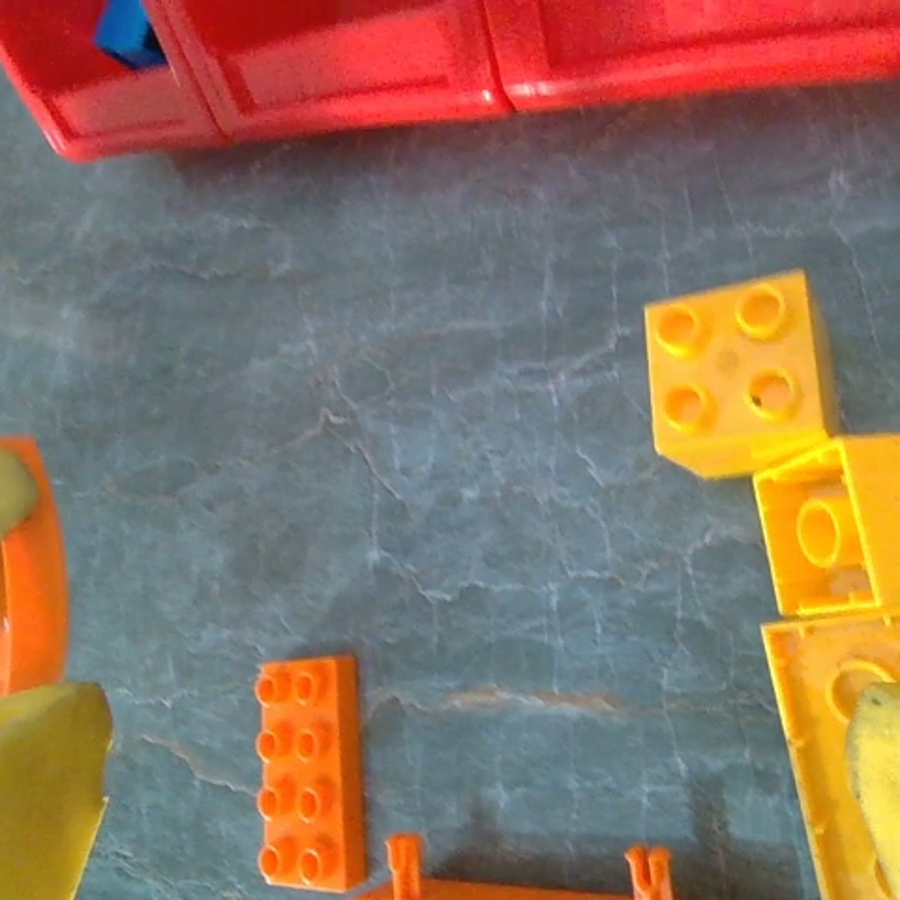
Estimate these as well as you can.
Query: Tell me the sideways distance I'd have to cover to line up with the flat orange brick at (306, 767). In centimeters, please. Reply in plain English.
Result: The lateral move that lines the hand up with the flat orange brick at (306, 767) is 5.1 centimeters left.
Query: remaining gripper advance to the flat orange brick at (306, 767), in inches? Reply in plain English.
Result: Along where the gripper points, the separation between its tips and the flat orange brick at (306, 767) is 3.3 inches.
